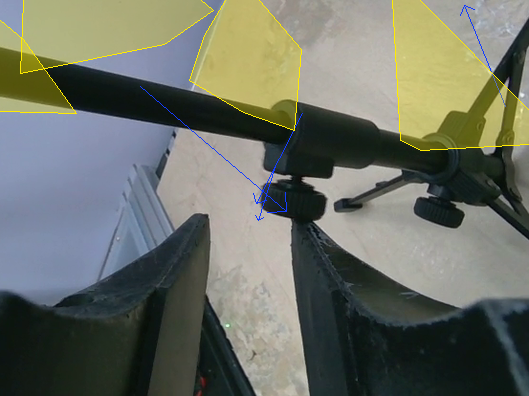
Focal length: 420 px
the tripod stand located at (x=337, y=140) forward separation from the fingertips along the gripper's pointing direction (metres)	0.018
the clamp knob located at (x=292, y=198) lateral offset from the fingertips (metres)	right 0.015
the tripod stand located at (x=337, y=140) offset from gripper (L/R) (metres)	right 0.030
